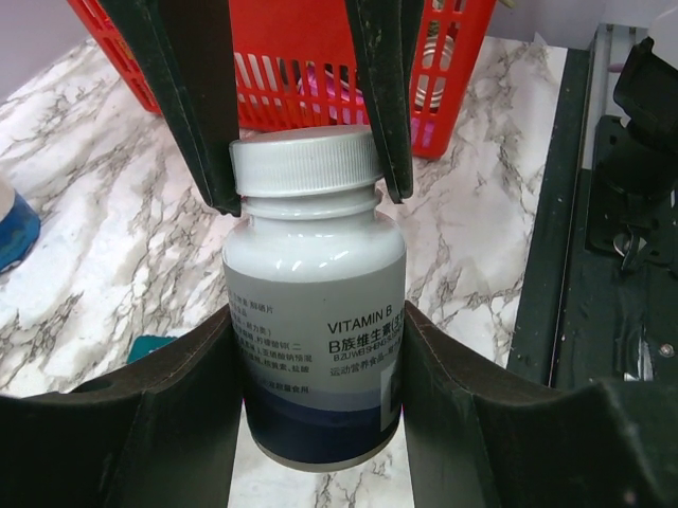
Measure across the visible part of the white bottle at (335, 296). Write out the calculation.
True size ≈ 4.5 cm
Edge pixels: (231, 312), (404, 286)
Apparent size = sqrt((404 - 231)^2 + (312 - 286)^2) = 175 px
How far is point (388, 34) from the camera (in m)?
0.075
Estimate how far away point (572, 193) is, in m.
0.427
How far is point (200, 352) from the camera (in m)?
0.096
